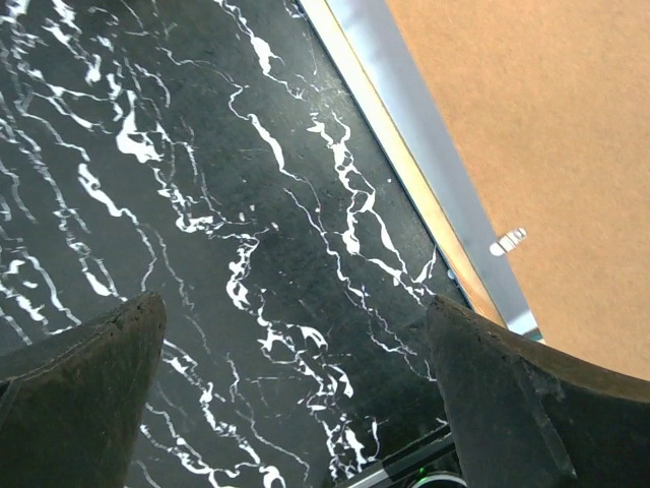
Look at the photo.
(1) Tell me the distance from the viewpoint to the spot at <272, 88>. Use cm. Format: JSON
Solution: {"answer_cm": 33.8}
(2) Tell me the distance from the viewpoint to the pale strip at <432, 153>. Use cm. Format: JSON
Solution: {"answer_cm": 33.7}
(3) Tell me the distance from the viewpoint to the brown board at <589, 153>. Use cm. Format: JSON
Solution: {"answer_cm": 22.6}
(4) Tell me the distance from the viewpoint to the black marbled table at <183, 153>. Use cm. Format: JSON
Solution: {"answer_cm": 35.0}
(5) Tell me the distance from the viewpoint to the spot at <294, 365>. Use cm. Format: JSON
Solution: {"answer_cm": 38.7}
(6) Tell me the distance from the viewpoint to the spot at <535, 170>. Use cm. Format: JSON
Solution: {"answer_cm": 23.9}
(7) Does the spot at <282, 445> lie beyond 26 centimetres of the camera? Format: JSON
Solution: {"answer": true}
